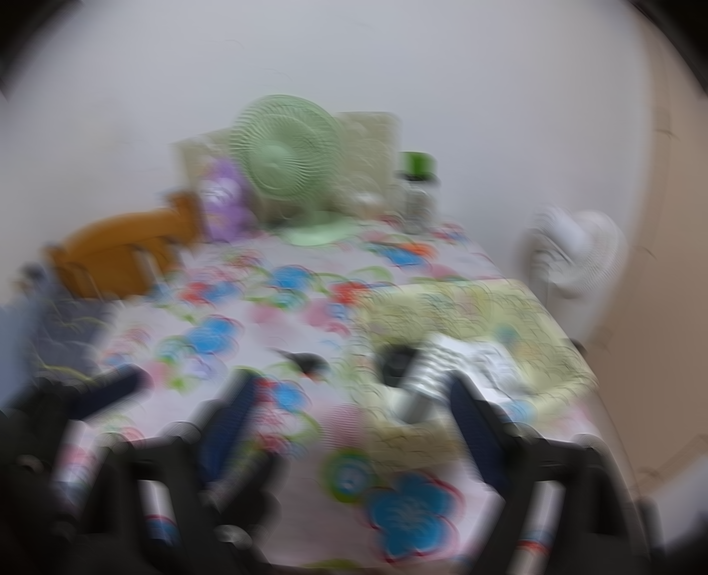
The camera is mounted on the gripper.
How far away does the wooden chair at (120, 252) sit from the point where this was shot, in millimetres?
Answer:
691 millimeters, roughly.
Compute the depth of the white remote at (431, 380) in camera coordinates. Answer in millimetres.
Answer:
That's 245 millimeters.
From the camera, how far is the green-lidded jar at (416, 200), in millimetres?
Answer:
550 millimeters from the camera.
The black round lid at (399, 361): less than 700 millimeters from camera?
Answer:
Yes
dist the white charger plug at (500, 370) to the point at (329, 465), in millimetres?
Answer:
Around 187 millimeters, point to point.
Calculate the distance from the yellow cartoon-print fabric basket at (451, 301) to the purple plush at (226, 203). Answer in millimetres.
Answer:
~565 millimeters
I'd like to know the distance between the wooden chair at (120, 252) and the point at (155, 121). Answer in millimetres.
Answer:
Around 472 millimeters.
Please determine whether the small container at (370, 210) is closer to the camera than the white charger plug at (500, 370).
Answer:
No
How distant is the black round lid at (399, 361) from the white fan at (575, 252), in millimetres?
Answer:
I'd say 659 millimeters.
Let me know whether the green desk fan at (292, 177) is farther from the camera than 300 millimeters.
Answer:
Yes
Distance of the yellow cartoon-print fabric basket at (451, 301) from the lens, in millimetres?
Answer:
About 278 millimeters from the camera.
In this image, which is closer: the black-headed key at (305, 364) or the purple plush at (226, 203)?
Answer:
The black-headed key is nearer.
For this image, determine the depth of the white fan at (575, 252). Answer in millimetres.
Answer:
Around 552 millimeters.
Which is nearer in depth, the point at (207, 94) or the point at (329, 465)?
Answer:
The point at (329, 465) is in front.
